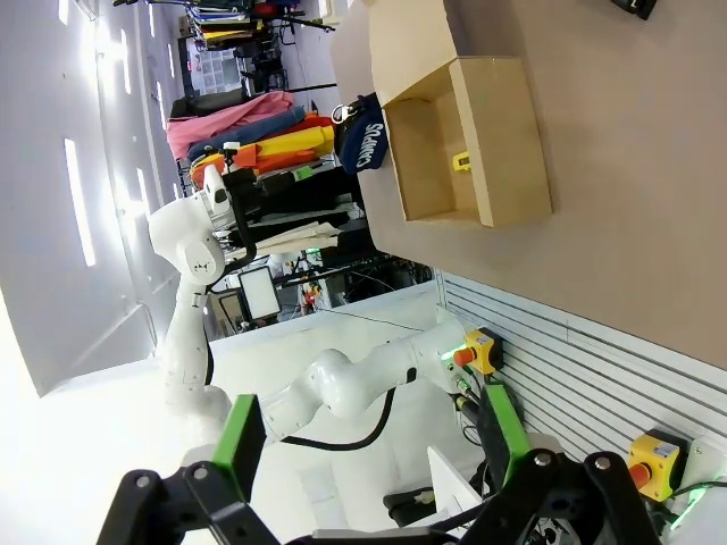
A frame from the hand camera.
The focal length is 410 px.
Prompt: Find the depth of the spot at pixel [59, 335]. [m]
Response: roughly 2.13 m

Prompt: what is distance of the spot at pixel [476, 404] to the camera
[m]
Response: roughly 1.02 m

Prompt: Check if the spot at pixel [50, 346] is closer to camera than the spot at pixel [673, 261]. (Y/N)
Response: N

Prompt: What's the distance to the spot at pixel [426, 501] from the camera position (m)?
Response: roughly 2.11 m

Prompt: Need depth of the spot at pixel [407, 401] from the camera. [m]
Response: roughly 2.16 m

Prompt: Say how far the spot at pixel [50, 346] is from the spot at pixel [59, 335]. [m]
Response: roughly 0.17 m

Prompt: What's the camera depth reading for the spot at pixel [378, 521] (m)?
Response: roughly 2.31 m

